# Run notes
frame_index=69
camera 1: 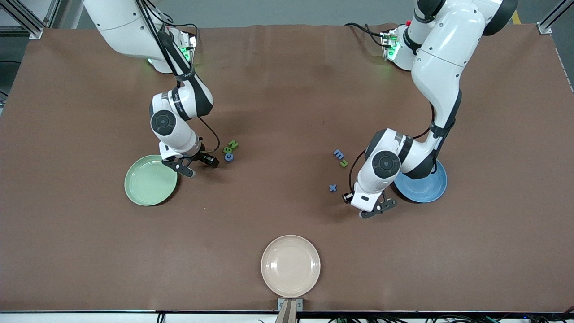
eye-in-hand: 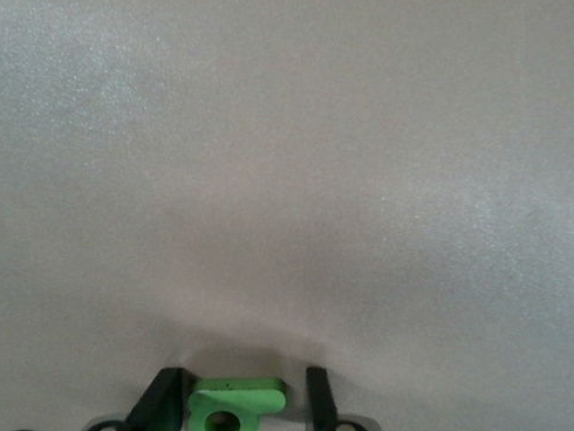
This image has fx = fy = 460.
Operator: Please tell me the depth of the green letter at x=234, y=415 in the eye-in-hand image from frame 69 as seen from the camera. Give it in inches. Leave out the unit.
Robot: 5.9
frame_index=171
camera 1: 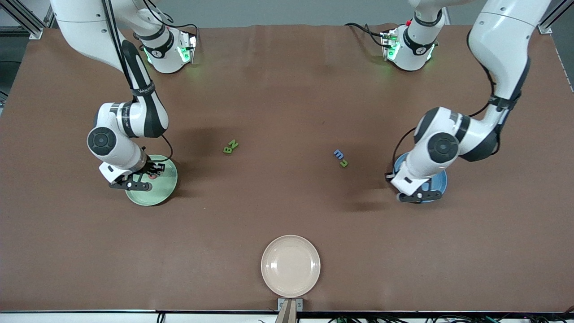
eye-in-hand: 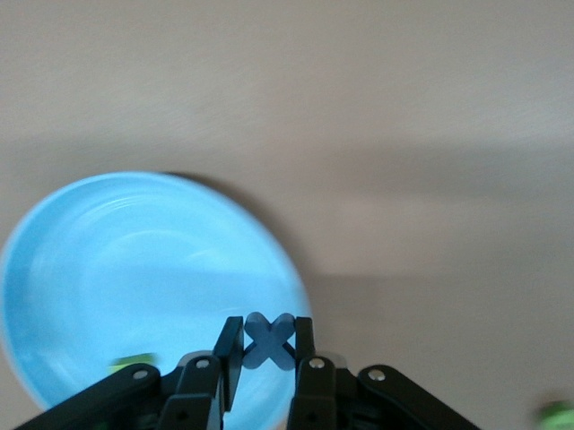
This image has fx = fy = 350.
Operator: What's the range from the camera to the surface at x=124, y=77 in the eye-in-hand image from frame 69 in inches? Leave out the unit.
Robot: 5.5
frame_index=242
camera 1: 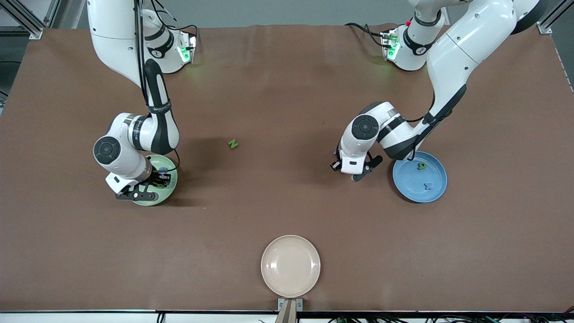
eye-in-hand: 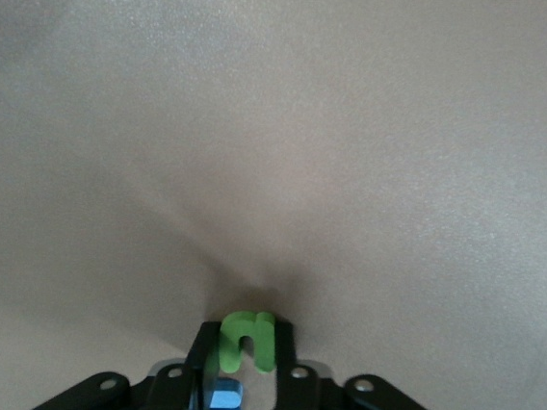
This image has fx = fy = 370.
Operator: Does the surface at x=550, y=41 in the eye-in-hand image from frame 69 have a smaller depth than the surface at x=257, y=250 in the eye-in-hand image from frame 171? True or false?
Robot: True.
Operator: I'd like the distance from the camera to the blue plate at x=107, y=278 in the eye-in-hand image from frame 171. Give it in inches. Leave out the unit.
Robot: 9.2
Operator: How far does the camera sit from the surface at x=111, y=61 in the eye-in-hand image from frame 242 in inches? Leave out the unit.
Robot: 5.4
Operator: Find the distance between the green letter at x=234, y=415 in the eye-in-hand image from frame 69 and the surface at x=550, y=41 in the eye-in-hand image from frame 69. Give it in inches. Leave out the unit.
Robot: 6.2
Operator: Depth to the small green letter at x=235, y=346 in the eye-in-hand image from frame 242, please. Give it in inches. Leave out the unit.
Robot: 5.9
